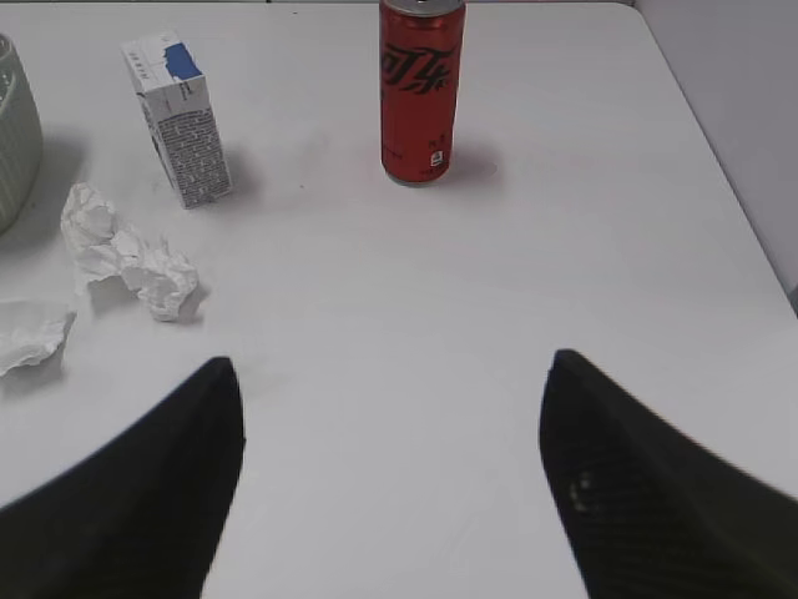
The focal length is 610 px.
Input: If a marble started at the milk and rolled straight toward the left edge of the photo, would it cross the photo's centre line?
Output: no
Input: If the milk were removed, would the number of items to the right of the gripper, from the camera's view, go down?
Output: no
